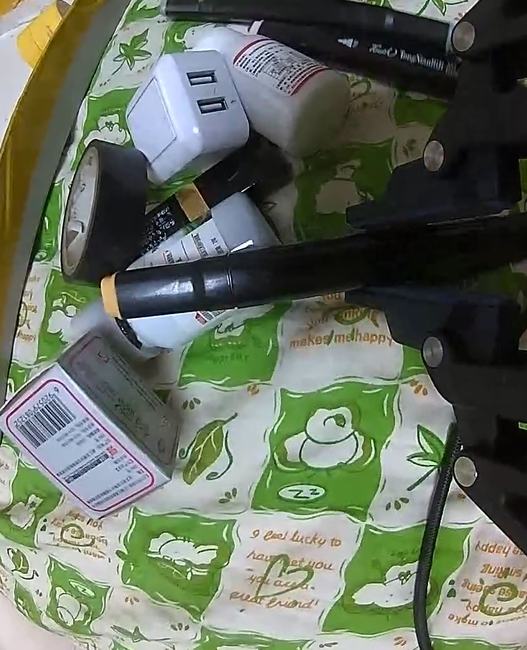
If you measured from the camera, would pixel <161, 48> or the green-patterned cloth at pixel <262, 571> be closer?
The green-patterned cloth at pixel <262, 571>
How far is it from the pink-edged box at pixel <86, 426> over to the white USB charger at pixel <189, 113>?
~9.9cm
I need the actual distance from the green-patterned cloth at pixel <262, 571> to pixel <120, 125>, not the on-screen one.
~19.8cm
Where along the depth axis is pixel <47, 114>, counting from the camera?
~14.8cm
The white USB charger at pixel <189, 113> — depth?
~11.0cm
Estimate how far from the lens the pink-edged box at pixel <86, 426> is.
~9.7cm
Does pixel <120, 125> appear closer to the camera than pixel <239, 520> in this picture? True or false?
False
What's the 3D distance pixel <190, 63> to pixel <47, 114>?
~9.0cm
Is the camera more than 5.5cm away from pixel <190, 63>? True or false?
True
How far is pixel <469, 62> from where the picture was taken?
~5.9cm
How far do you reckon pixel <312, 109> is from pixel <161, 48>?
~10.3cm
